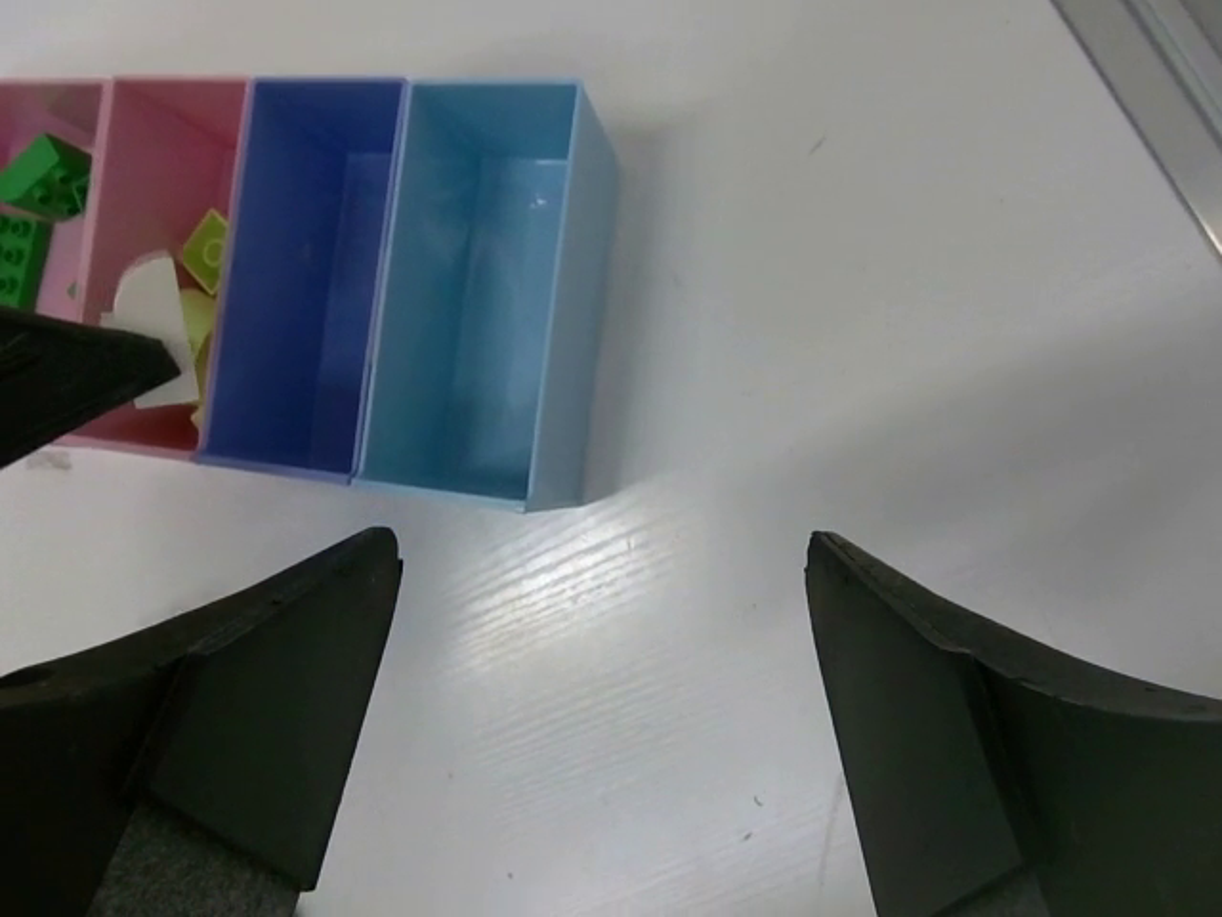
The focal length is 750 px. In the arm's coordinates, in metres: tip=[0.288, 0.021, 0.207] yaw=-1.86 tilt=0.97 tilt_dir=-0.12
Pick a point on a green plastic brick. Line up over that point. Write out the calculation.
Green plastic brick: at (44, 182)
Spot straight below the gripper: (726, 529)
Offset right in the image ≈ -0.346 m
Offset up in the image ≈ 0.179 m
Image right, in the arm's axes = (cos(yaw), sin(yaw)) = (cos(-1.86), sin(-1.86)) = (-0.285, -0.958)
Image up, in the arm's axes = (-sin(yaw), cos(yaw)) = (0.958, -0.285)
Move = offset right · image right + offset up · image up = -0.346 · (-0.285, -0.958) + 0.179 · (0.958, -0.285) = (0.270, 0.280) m
Goal = tip + move = (0.288, 0.021) + (0.270, 0.280) = (0.558, 0.301) m
Distance to move = √(0.270² + 0.280²) = 0.389 m
Lined up already (within 0.02 m)? 0.389 ≥ 0.02, so no
